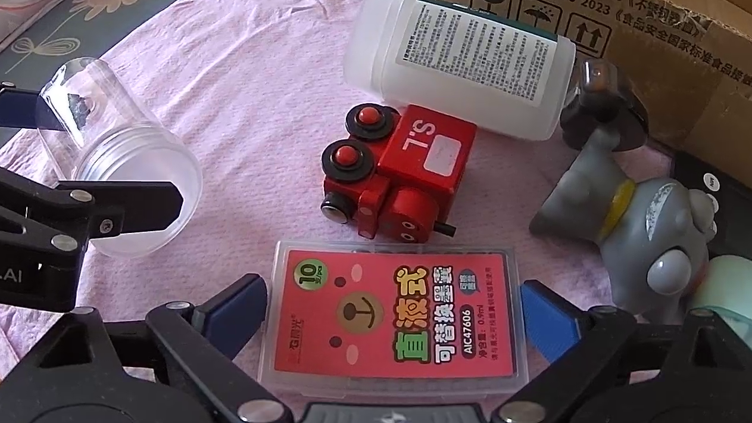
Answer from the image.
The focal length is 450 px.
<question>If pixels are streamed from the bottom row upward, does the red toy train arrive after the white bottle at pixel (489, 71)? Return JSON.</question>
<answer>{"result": "no"}</answer>
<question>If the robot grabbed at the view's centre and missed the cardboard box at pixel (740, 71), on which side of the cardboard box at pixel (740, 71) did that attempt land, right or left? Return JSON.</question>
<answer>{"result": "left"}</answer>
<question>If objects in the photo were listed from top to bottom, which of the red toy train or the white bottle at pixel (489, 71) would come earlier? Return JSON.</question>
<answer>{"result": "the white bottle"}</answer>
